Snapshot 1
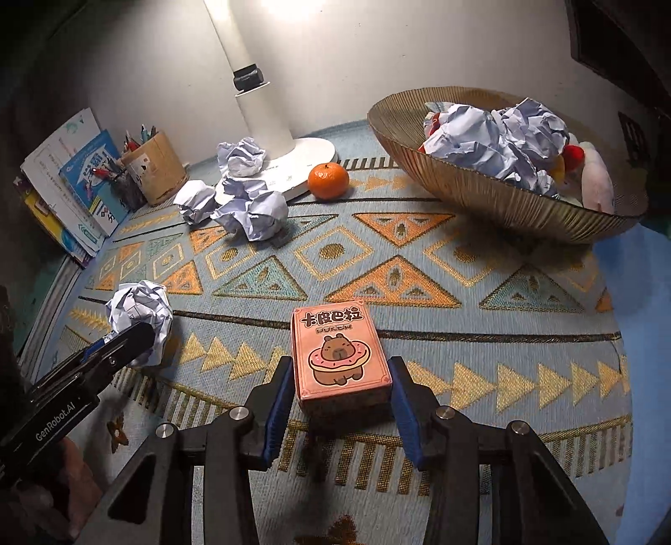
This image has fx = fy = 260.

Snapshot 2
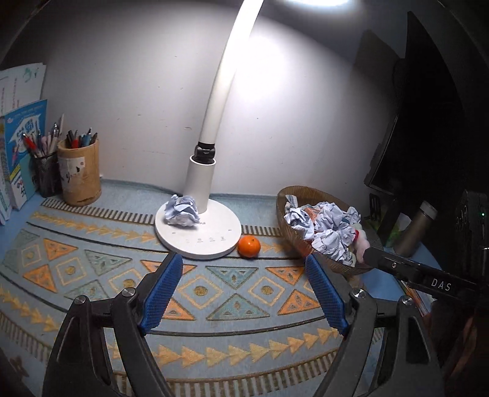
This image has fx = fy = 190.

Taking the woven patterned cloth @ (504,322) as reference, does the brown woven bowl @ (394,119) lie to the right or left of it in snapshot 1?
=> Left
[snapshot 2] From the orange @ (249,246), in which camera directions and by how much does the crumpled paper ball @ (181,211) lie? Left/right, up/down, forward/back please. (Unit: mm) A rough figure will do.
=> Left 106 millimetres, up 56 millimetres and back 16 millimetres
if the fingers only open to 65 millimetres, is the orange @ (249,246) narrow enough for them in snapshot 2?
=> Yep
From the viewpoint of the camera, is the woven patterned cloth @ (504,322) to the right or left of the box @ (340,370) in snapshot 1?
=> Right
